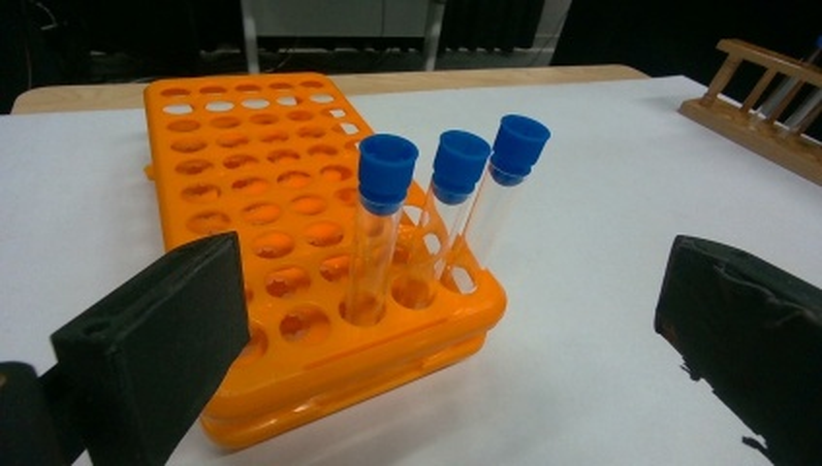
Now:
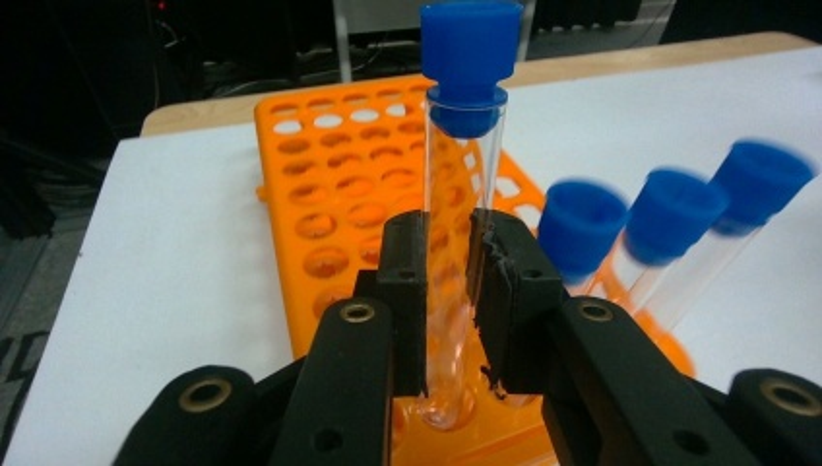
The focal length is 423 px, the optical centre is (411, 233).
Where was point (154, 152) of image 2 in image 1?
[27, 130]
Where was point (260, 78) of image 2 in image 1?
[159, 74]
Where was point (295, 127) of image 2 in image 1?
[186, 109]
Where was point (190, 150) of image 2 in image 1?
[73, 131]
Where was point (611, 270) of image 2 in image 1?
[429, 210]
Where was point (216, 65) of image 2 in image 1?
[105, 55]
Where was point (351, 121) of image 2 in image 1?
[243, 107]
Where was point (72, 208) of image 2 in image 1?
out of view
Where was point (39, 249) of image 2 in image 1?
out of view
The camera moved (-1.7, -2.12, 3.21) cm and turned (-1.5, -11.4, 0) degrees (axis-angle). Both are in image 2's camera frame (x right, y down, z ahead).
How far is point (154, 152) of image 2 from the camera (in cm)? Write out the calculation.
In image 1: (27, 130)
Lens distortion: small
Without the rotation = (27, 130) rotated by (1.5, 11.4, 0) degrees = (157, 133)
Shift in y = 133 - 152 = -19 px
Pixels from centre = 133 - 233 = -100 px
Depth = (focal length · move down - pixels from centre · move ahead) / shift = (423 · (-2.12) - (-100) · 3.21) / (-19) = (-896.76 - (-321)) / (-19) = -575.76 / (-19) = 30.3 cm
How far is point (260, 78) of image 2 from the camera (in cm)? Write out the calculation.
In image 1: (159, 74)
Lens distortion: small
Without the rotation = (159, 74) rotated by (1.5, 11.4, 0) degrees = (260, 76)
Shift in y = 76 - 78 = -2 px, too small to triangulate
Depth by eye ≈ 175.9 cm
